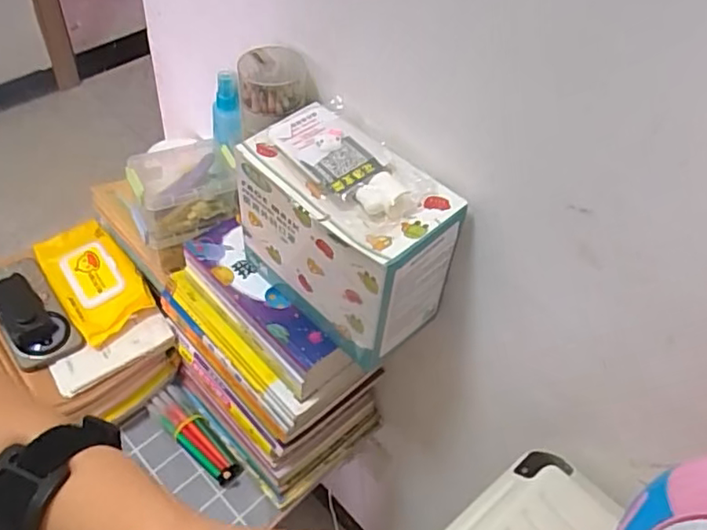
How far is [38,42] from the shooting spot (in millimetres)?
1703

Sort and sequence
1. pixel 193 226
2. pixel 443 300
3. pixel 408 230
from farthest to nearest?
pixel 193 226 > pixel 443 300 > pixel 408 230

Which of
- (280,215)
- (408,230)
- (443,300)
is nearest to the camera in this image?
(408,230)

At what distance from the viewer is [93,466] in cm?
23.6

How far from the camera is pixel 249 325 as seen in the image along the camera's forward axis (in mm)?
626

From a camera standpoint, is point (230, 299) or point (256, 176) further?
point (230, 299)

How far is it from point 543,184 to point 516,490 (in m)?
0.247

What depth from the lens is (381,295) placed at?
0.486 meters

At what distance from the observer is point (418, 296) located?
1.756 ft

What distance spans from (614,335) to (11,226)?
1.572 m

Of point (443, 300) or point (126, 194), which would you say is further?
point (126, 194)

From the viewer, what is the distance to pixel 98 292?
0.766 meters

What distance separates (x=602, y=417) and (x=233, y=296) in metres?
0.359

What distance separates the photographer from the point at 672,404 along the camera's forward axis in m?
0.466

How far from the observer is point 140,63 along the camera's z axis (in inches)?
75.09

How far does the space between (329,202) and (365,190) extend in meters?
0.030

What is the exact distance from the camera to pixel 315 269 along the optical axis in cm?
53.6

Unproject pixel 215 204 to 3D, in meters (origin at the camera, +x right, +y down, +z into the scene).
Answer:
(-0.161, -0.071, 0.699)

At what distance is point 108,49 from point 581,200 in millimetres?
2073

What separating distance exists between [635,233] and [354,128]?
0.237 metres

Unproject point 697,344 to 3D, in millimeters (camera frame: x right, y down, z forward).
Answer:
(228, 53, 422)

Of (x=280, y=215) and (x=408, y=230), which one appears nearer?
(x=408, y=230)

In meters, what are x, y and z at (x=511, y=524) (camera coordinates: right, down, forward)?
(0.122, 0.202, 0.485)
